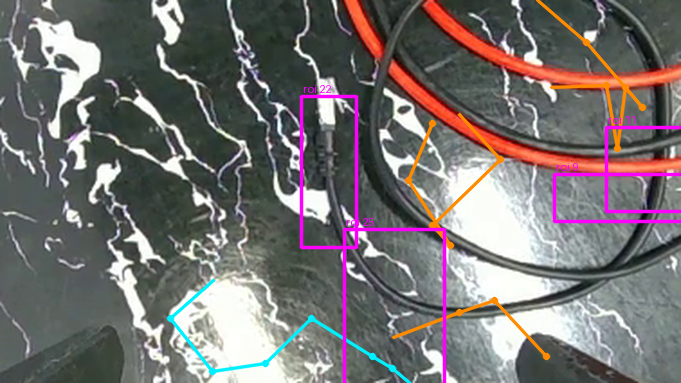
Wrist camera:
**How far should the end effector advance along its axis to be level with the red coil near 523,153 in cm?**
Around 17.2 centimeters forward.

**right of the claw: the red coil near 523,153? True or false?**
True

